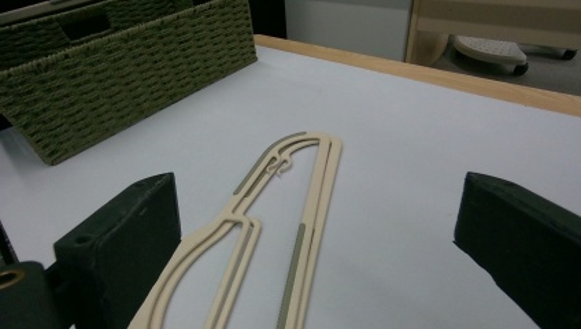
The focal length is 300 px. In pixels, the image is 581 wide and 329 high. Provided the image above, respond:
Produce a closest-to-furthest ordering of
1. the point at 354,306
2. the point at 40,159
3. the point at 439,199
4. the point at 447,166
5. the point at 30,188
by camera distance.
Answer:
the point at 354,306 → the point at 439,199 → the point at 447,166 → the point at 30,188 → the point at 40,159

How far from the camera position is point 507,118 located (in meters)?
0.351

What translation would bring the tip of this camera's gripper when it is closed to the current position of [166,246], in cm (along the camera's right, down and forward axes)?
(-4.3, 1.6, -2.9)

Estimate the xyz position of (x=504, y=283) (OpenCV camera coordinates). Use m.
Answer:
(0.057, 0.031, 0.078)

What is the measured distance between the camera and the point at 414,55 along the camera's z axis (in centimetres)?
147.6

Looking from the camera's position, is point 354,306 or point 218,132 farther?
point 218,132

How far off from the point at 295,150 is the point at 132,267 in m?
0.287

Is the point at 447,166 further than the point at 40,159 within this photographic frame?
No

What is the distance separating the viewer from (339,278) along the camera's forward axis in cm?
22.8

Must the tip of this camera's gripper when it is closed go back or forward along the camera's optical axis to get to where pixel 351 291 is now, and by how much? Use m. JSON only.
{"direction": "forward", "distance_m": 0.107}

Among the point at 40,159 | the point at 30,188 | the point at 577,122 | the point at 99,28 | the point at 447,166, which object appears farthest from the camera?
the point at 99,28

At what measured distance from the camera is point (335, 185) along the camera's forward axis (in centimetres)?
30.3

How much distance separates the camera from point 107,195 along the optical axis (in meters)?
0.329

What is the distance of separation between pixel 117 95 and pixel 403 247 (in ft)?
1.319

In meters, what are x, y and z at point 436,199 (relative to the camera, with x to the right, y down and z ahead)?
(0.135, 0.033, 0.274)

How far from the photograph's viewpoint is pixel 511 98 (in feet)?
1.357

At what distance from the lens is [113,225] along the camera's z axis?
2.48 inches

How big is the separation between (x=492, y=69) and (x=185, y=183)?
6.094 feet

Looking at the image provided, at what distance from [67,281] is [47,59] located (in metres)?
0.394

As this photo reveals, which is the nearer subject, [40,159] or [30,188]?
[30,188]

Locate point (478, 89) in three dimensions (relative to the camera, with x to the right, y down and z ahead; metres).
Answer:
(0.281, -0.111, 0.440)

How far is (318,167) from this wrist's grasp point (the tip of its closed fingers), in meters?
0.208

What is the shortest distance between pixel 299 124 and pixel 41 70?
30.7 cm

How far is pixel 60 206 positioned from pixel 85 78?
0.161 m

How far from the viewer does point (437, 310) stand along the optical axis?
0.203 metres

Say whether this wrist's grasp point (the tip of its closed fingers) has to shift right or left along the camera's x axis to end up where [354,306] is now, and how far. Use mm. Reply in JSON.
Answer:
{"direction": "right", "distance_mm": 37}

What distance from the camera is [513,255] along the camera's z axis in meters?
0.075
